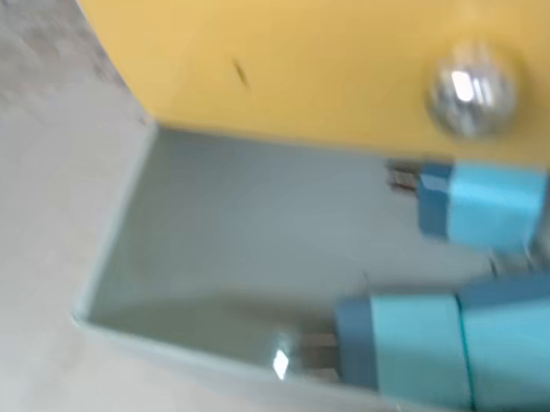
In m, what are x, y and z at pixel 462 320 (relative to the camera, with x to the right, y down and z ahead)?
(0.068, 0.039, 0.191)

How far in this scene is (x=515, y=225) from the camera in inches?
8.09

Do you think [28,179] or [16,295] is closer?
[16,295]

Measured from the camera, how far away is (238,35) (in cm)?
14.9

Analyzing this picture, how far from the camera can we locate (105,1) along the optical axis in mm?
153

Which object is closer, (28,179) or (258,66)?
(258,66)

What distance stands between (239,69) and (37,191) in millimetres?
207

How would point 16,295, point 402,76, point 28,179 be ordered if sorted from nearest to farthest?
point 402,76
point 16,295
point 28,179

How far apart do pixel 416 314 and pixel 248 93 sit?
0.097 meters

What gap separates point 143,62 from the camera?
0.556ft

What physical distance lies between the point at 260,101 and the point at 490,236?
11.4 cm

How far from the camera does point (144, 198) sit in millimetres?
191

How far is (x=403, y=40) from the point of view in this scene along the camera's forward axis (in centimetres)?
13.5

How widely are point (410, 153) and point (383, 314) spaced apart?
5.9cm

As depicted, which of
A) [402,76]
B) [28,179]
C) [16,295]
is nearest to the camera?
[402,76]

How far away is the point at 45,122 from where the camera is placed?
340mm

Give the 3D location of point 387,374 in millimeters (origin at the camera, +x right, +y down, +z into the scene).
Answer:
(40, 57, 186)

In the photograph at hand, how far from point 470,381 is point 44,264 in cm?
22.8

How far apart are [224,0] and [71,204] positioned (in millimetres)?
204

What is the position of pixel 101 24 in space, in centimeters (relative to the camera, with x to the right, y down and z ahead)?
(-5.2, -5.0, 16.1)

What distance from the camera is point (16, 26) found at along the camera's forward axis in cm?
38.8

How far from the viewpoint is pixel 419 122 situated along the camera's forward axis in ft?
0.515
